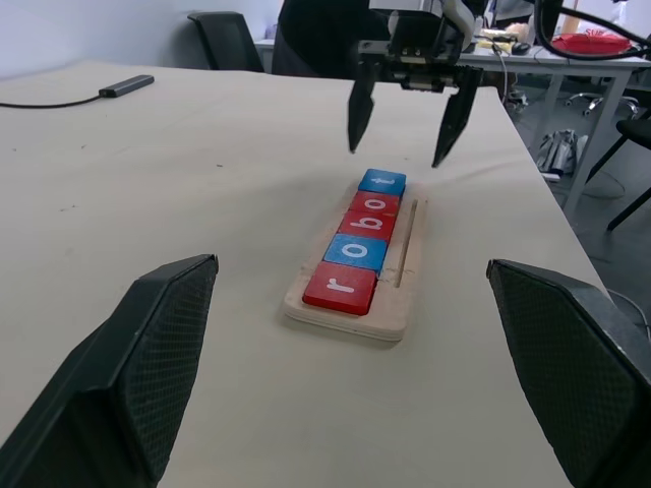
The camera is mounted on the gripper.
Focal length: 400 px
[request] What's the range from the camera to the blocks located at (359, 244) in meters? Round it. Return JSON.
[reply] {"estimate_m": 0.25}
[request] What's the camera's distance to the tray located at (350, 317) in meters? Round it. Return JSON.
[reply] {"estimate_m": 0.20}
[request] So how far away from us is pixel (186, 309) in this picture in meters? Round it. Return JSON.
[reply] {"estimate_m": 0.08}
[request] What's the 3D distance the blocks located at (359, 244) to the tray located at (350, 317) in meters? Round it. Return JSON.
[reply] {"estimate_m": 0.06}
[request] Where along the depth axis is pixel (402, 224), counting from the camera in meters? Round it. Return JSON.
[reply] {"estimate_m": 0.28}
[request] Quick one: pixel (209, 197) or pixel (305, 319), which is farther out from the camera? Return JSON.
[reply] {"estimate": "pixel (209, 197)"}
